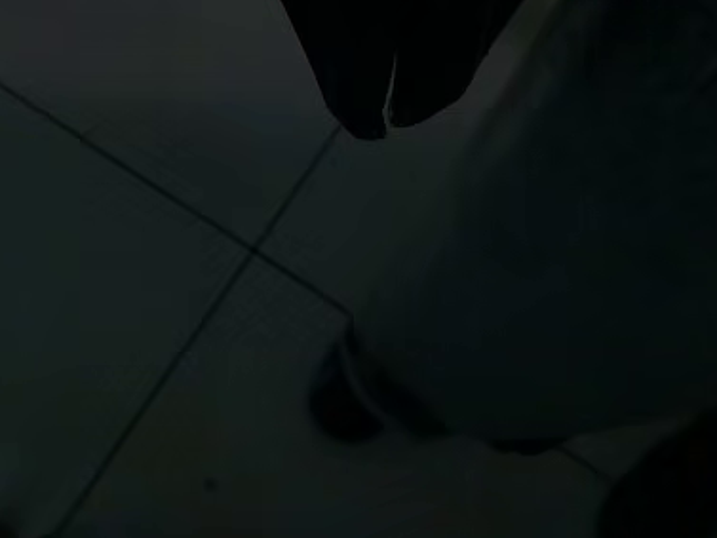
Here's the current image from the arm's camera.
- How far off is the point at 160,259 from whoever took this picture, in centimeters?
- Roughly 59.4 cm from the viewpoint.
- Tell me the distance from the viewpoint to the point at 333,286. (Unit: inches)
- Looks like 23.2 in.
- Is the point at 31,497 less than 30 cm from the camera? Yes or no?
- no
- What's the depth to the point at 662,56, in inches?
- Maybe 3.8 in.
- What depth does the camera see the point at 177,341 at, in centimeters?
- Roughly 57.8 cm.
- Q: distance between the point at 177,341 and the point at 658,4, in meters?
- Roughly 0.524 m in a straight line.
